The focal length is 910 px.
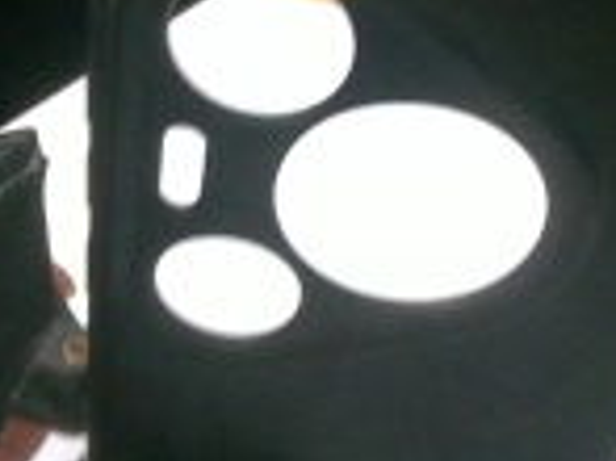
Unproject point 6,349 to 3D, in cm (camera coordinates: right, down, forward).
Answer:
(-2.7, 1.1, 8.5)

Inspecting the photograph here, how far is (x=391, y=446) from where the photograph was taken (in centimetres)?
13.2

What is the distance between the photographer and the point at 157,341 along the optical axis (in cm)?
12.6

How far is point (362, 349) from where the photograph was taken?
12.0cm

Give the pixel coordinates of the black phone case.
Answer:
[442,257]

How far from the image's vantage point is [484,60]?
0.290 ft

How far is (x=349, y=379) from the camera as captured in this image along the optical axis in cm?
12.4

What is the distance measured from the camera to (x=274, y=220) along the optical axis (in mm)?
111

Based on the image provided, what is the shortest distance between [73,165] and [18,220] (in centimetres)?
46.4

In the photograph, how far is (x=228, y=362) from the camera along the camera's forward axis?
0.13m

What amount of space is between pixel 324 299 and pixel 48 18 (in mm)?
1253

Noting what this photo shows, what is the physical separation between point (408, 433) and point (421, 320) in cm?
2.2

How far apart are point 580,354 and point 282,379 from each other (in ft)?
0.13

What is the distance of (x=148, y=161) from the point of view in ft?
0.35

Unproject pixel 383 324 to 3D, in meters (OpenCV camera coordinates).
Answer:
(0.010, 0.012, 0.117)
